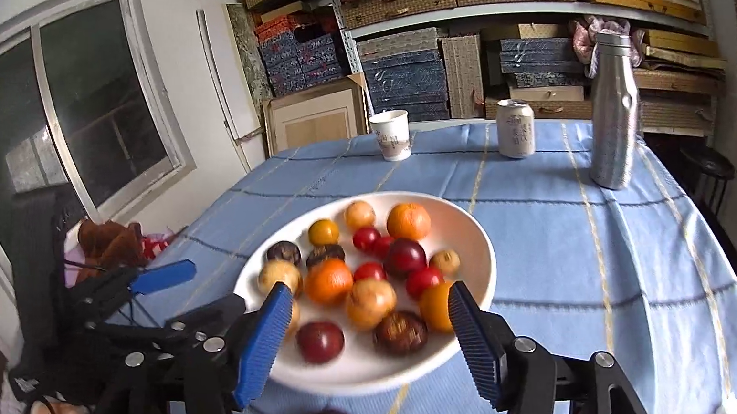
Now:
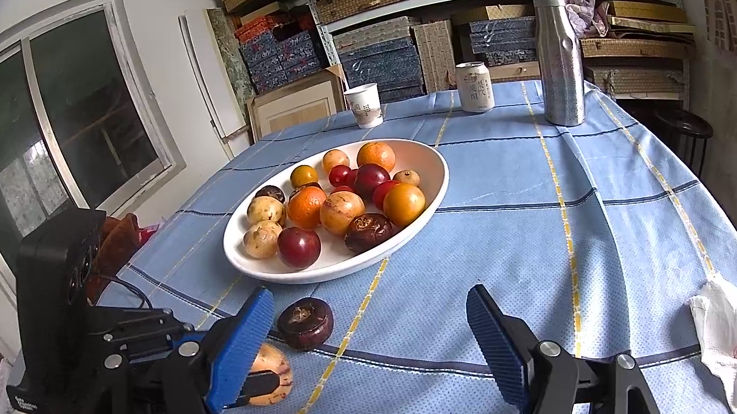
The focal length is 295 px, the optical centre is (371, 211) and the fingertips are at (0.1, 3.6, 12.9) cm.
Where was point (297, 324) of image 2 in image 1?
out of view
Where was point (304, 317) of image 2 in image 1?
out of view
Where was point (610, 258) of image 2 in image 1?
[646, 382]
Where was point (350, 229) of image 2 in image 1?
[379, 329]
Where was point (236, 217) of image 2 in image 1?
[246, 275]
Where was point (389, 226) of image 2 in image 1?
[425, 330]
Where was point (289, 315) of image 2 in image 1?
out of view
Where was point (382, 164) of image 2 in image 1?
[416, 235]
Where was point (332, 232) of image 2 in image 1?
[359, 327]
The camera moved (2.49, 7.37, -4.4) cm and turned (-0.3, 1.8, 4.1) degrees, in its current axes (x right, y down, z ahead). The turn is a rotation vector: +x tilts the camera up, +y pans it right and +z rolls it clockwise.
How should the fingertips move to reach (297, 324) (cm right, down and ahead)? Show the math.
Same point in image 1: out of view, so can't triangulate
Depth ≈ 19.3 cm
Right of the camera ≈ -5.2 cm
Down from the camera ≈ 8.0 cm
From the fingertips = (right, down, depth) − fingertips = (-5.2, 8.0, 19.3) − (0.1, 3.6, 12.9) = (-5.3, 4.4, 6.4) cm
Between the fingers? no
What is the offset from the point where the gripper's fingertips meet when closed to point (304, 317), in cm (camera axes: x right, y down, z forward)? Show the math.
Same point in image 1: out of view, so can't triangulate
Depth ≈ 19.9 cm
Right of the camera ≈ -4.8 cm
Down from the camera ≈ 7.7 cm
From the fingertips = (right, down, depth) − fingertips = (-4.8, 7.7, 19.9) − (0.1, 3.6, 12.9) = (-4.9, 4.1, 7.0) cm
Between the fingers? no
